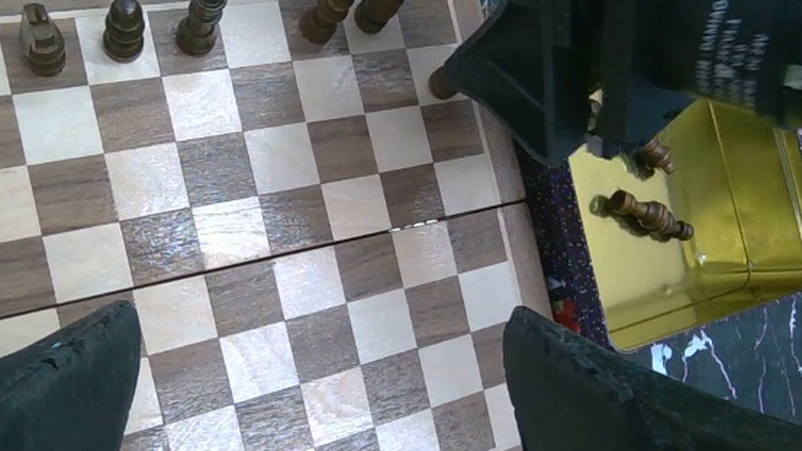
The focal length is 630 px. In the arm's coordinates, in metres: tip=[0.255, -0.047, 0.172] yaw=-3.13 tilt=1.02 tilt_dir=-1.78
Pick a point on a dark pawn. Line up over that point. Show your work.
Dark pawn: pixel (325, 13)
Going straight down, the gripper lands at: (218, 315)
Error right in the image: about 0.039 m
Error up in the image: about 0.134 m
Image right, in the arm's axes = (cos(yaw), sin(yaw)) = (cos(-3.13), sin(-3.13)) = (-1.000, -0.012)
Image up, in the arm's axes = (-sin(yaw), cos(yaw)) = (0.012, -1.000)
Move = error right * image right + error up * image up = 0.039 * (-1.000, -0.012) + 0.134 * (0.012, -1.000) = (-0.037, -0.134) m
New position = tip + move = (0.255, -0.047) + (-0.037, -0.134) = (0.218, -0.181) m
Length of the move = sqrt((-0.037)^2 + (-0.134)^2) = 0.139 m
Lined up to begin with (within 0.02 m)? 0.139 >= 0.02, so no
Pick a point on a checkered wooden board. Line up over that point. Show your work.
Checkered wooden board: pixel (321, 389)
Going straight down, the gripper lands at: (218, 315)
Error right in the image: about 0.048 m
Error up in the image: about -0.034 m
Image right, in the arm's axes = (cos(yaw), sin(yaw)) = (cos(-3.13), sin(-3.13)) = (-1.000, -0.012)
Image up, in the arm's axes = (-sin(yaw), cos(yaw)) = (0.012, -1.000)
Move = error right * image right + error up * image up = 0.048 * (-1.000, -0.012) + (-0.034) * (0.012, -1.000) = (-0.048, 0.033) m
New position = tip + move = (0.255, -0.047) + (-0.048, 0.033) = (0.207, -0.014) m
Length of the move = sqrt((-0.048)^2 + 0.033^2) = 0.058 m
Lined up to begin with (within 0.02 m)? 0.058 >= 0.02, so no
